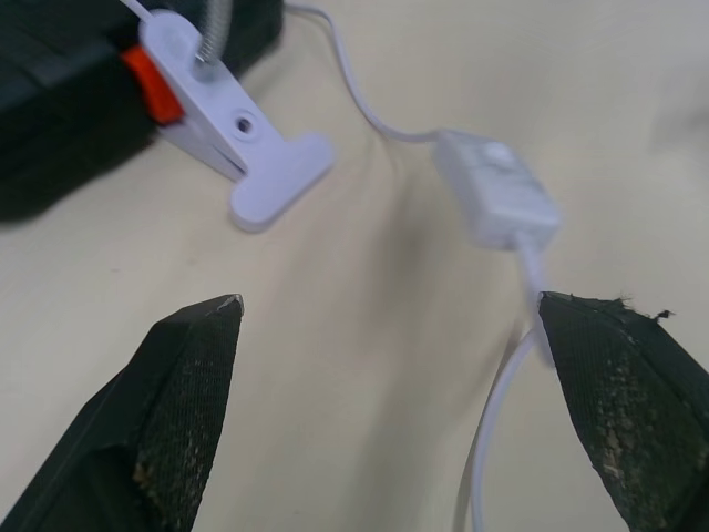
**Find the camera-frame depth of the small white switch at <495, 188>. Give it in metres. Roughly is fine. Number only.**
0.16

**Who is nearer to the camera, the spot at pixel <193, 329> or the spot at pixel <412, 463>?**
spot at pixel <193, 329>

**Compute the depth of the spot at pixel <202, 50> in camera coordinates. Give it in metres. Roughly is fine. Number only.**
0.22

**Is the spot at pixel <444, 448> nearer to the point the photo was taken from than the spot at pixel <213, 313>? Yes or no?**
no

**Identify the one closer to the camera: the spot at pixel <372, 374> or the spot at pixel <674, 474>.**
spot at pixel <674, 474>

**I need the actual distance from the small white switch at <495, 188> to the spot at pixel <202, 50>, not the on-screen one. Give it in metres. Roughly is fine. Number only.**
0.17

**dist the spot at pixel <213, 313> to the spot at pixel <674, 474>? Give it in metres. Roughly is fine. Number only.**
0.08

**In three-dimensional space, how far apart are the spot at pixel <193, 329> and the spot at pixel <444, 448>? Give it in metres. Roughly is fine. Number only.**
0.15

